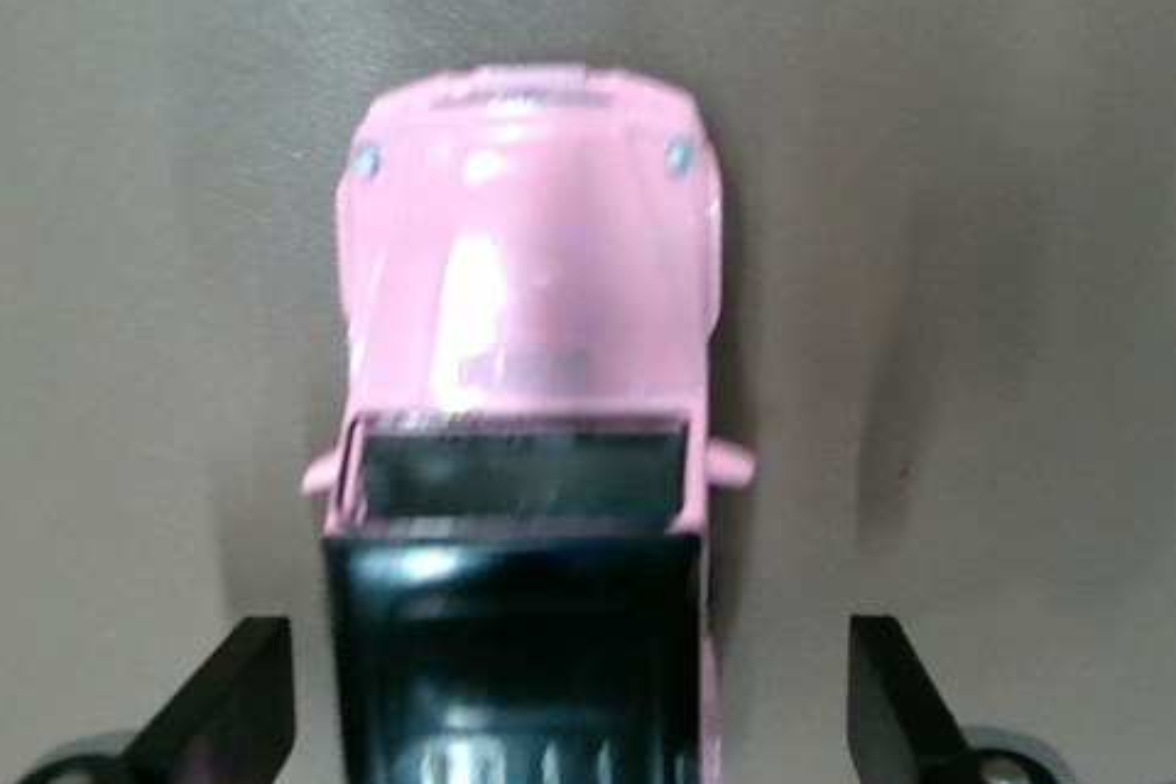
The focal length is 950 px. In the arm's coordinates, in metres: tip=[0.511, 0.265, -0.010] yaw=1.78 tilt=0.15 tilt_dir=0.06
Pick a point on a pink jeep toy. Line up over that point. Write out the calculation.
Pink jeep toy: at (523, 466)
Going straight down, the gripper lands at: (572, 634)
Offset right in the image ≈ -0.002 m
Offset up in the image ≈ 0.047 m
Image right, in the arm's axes = (cos(yaw), sin(yaw)) = (cos(1.78), sin(1.78)) = (-0.208, 0.978)
Image up, in the arm's axes = (-sin(yaw), cos(yaw)) = (-0.978, -0.208)
Move = offset right · image right + offset up · image up = -0.002 · (-0.208, 0.978) + 0.047 · (-0.978, -0.208) = (-0.046, -0.012) m
New position = tip + move = (0.511, 0.265) + (-0.046, -0.012) = (0.465, 0.253) m
Distance to move = √((-0.046)² + (-0.012)²) = 0.048 m
Lined up already (within 0.02 m)? 0.048 ≥ 0.02, so no
